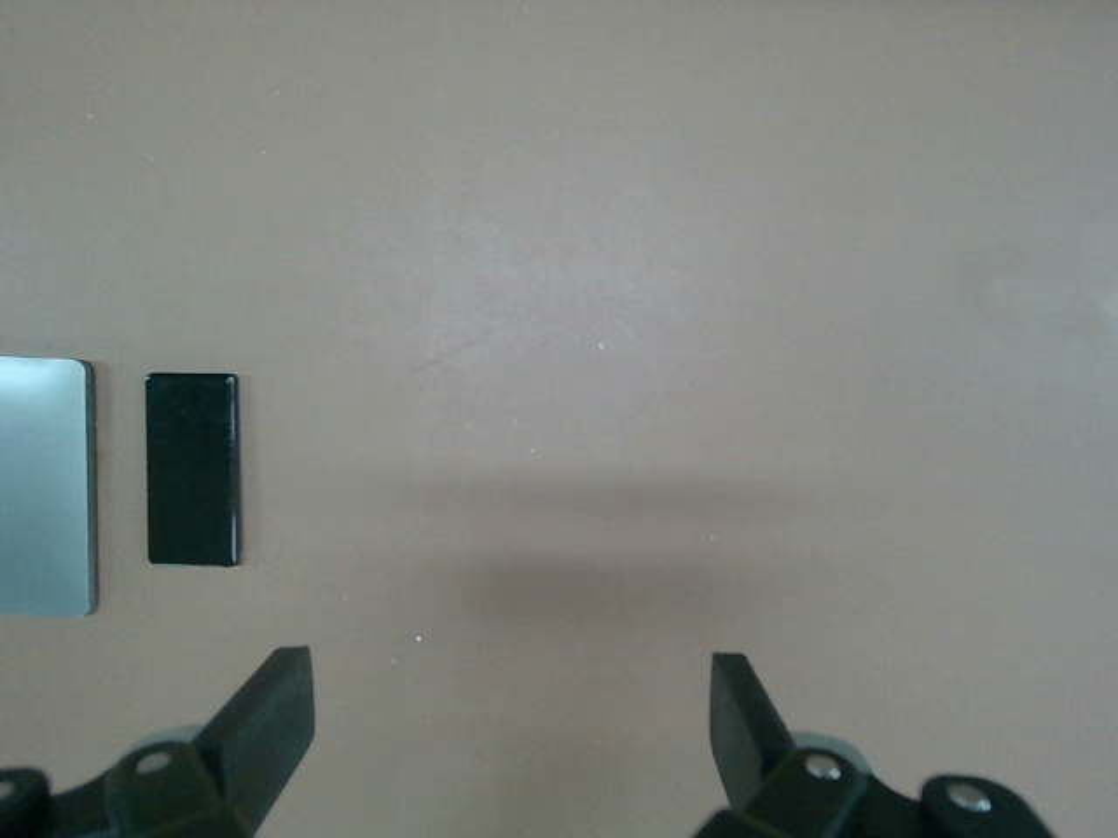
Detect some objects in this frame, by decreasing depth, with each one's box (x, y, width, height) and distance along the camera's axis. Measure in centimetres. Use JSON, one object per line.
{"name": "silver tablet", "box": [0, 356, 96, 260], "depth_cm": 54.2}
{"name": "black smartphone", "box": [147, 374, 94, 192], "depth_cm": 53.9}

